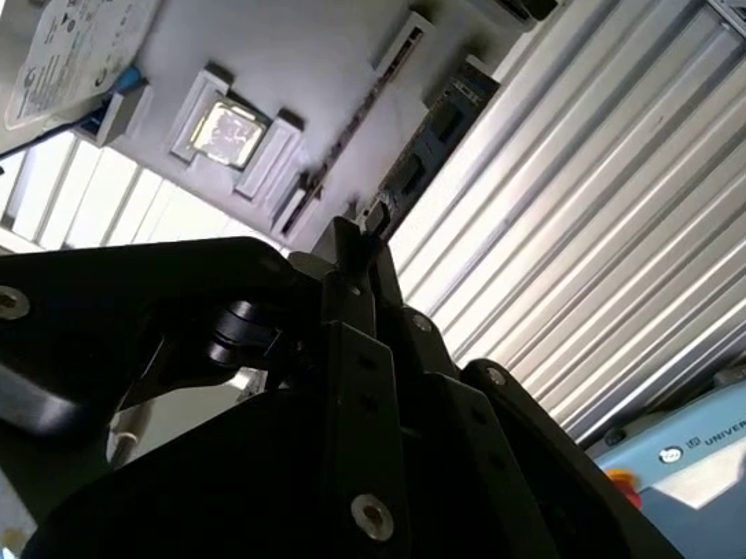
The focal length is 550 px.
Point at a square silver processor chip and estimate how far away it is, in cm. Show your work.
Position in the image: (228, 133)
Endpoints: (203, 118), (255, 149)
Size in pixels = √((255 - 203)² + (149 - 118)²) = 61 px
Actual size ≈ 3.3 cm
Distance from the camera = focal length × actual size / size in pixels = 550 × 3.3 / 61 = 29.8 cm
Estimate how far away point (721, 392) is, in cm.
37.5
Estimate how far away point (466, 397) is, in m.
0.094
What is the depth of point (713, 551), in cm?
46.7
